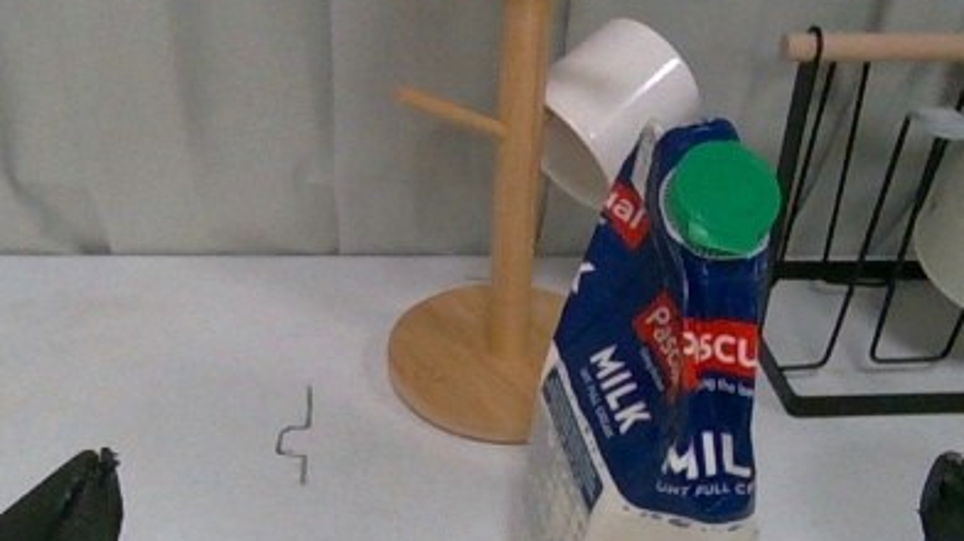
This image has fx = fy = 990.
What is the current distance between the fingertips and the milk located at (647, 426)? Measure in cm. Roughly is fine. 21 centimeters.
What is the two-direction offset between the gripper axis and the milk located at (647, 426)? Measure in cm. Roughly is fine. Right by 6 centimeters; down by 13 centimeters.
